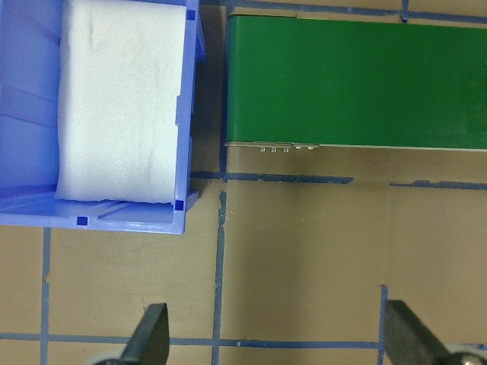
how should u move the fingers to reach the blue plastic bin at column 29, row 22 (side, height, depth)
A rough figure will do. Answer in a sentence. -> Head 25 cm to the left, 21 cm up and 25 cm forward.
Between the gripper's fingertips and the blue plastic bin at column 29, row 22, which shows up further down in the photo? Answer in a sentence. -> The gripper's fingertips are further down in the photo.
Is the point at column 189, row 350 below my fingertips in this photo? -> Yes.
